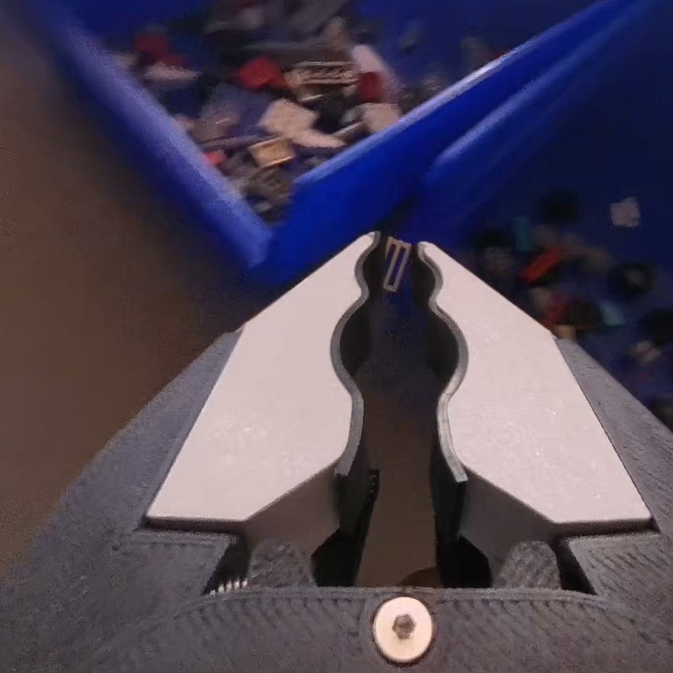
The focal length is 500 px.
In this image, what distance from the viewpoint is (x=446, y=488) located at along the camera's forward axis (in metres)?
0.075

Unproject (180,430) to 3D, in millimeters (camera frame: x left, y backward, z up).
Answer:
(23, -81, -14)

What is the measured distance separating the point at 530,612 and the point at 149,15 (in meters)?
0.347

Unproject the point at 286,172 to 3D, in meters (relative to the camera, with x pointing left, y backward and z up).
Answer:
(0.026, -0.272, 0.092)

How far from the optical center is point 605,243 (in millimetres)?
290

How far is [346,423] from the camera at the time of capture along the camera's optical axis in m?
0.080

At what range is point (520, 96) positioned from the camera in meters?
0.182

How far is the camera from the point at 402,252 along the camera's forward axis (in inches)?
5.69

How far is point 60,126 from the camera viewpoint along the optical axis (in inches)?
10.67

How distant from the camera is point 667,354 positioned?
0.871 ft

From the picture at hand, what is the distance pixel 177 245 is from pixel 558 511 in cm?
23.0

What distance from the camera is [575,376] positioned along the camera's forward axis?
84 mm

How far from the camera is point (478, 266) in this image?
0.267 m

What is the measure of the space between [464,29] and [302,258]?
0.255 m

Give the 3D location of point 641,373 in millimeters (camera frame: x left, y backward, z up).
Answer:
(-170, -258, -20)
